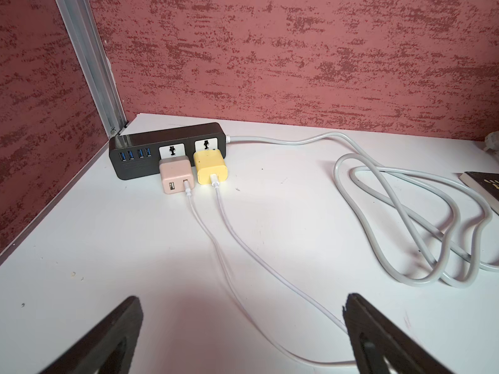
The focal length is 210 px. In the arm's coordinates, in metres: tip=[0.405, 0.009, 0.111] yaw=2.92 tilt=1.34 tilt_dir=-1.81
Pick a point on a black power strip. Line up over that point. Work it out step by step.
Black power strip: at (136, 151)
Going straight down, the gripper lands at: (234, 363)
Offset right in the image ≈ -0.137 m
Offset up in the image ≈ 0.200 m
Image right, in the arm's axes = (cos(yaw), sin(yaw)) = (cos(2.92), sin(2.92)) = (-0.976, 0.220)
Image up, in the arm's axes = (-sin(yaw), cos(yaw)) = (-0.220, -0.976)
Move = offset right * image right + offset up * image up = -0.137 * (-0.976, 0.220) + 0.200 * (-0.220, -0.976) = (0.090, -0.225) m
Goal = tip + move = (0.405, 0.009) + (0.090, -0.225) = (0.495, -0.216) m
Length of the move = sqrt(0.090^2 + (-0.225)^2) = 0.242 m
Already lined up (within 0.02 m)? 0.242 >= 0.02, so no
